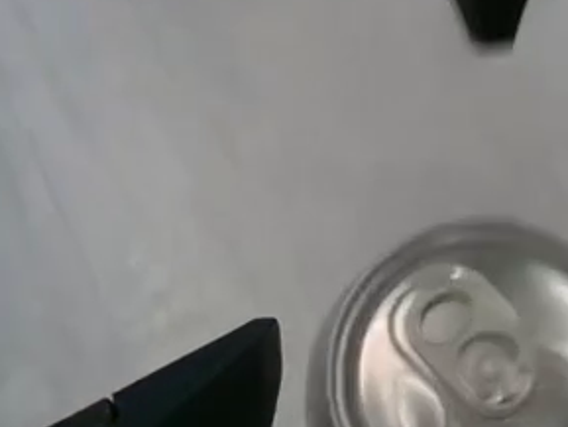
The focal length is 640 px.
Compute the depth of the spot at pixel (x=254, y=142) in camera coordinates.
Around 26.9 cm.
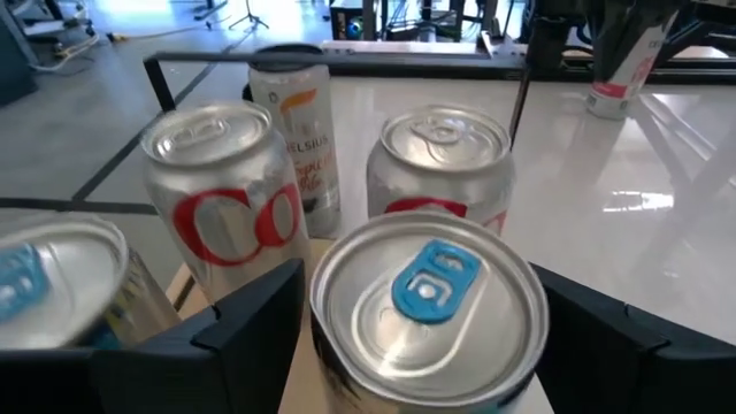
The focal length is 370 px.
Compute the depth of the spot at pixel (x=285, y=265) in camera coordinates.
Around 10.1 cm.
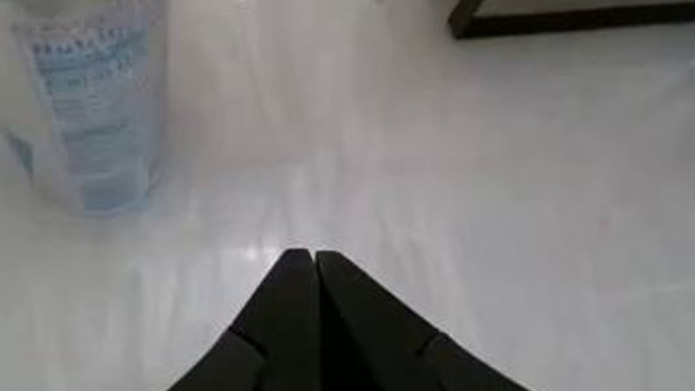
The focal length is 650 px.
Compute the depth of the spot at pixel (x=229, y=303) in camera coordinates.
Around 23.1 cm.
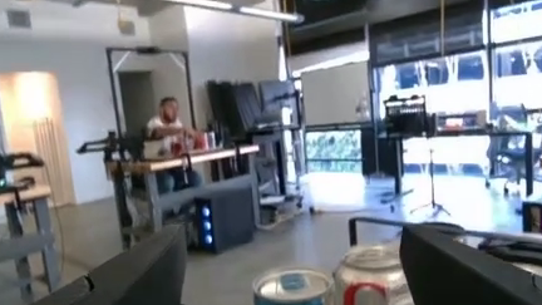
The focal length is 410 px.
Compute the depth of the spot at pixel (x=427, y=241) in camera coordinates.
Around 9.4 cm.
